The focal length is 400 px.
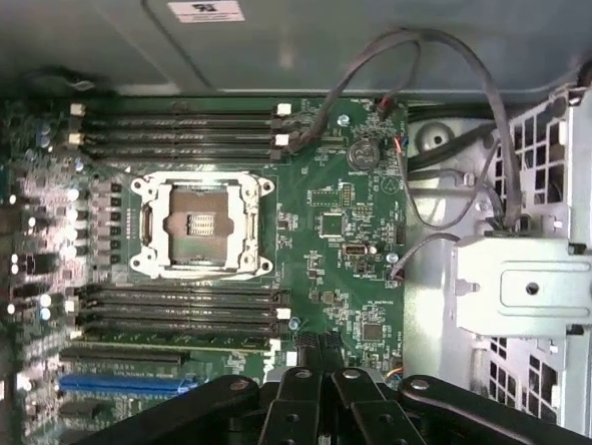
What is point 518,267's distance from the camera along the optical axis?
188 millimetres

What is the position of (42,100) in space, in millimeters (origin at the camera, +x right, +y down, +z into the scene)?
(-187, -90, 290)

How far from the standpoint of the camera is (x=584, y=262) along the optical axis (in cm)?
18.6

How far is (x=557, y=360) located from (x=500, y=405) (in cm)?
13.8

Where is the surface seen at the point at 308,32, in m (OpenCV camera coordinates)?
(0.006, -0.091, 0.190)

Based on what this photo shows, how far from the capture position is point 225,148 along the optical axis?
10.98 inches

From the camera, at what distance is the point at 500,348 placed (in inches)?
10.22

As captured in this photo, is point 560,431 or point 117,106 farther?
point 117,106

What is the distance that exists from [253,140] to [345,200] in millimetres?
76

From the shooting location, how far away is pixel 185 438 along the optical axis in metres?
0.084

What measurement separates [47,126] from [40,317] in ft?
0.459

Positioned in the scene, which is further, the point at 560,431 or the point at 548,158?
the point at 548,158

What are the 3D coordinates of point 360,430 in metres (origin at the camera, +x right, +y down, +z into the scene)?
(0.013, 0.043, 0.081)

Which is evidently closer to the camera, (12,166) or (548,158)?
(548,158)

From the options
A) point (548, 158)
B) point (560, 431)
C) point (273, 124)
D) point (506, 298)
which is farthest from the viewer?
point (273, 124)

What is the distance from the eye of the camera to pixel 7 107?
294mm

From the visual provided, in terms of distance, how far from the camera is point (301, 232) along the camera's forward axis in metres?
0.277

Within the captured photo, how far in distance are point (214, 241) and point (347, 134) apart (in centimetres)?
11.9

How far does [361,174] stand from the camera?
0.900 feet

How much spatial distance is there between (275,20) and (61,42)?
0.389 feet

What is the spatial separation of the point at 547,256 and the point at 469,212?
94 millimetres

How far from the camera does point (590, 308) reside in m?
0.185

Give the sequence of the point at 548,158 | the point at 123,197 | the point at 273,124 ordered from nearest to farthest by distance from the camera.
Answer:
the point at 548,158
the point at 273,124
the point at 123,197
